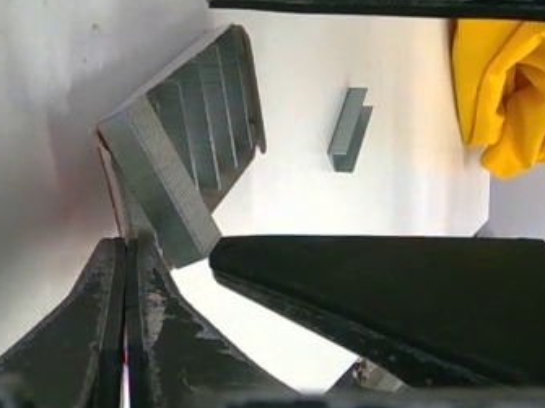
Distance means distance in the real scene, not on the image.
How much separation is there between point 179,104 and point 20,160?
0.05 m

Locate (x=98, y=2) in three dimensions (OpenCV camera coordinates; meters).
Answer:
(-0.039, -0.046, 0.153)

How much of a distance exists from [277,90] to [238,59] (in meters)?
0.05

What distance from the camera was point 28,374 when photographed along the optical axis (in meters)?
0.08

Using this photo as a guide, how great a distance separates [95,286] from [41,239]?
0.04m

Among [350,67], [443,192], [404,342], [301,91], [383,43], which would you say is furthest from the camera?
[443,192]

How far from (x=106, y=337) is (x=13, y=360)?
0.042ft

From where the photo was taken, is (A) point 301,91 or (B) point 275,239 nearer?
(B) point 275,239

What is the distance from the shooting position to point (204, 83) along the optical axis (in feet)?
0.59

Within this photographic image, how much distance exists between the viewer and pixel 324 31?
0.28 metres

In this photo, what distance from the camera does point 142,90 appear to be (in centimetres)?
16.4

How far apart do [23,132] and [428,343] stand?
8.5 centimetres

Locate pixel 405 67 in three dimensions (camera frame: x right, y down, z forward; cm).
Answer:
(6.9, -7.3, 38.9)

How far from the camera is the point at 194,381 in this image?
77 millimetres

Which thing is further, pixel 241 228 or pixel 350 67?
pixel 350 67

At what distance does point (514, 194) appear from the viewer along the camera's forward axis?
0.74m

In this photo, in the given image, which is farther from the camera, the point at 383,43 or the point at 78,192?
the point at 383,43

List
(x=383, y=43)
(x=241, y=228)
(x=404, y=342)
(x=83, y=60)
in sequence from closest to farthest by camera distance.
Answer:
(x=404, y=342) < (x=83, y=60) < (x=241, y=228) < (x=383, y=43)

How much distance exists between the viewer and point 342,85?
302mm

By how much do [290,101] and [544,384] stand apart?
6.17 inches

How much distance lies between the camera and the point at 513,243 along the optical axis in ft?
0.52

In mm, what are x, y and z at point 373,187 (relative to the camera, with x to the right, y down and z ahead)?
(47, -8, 356)

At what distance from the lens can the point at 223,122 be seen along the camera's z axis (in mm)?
190
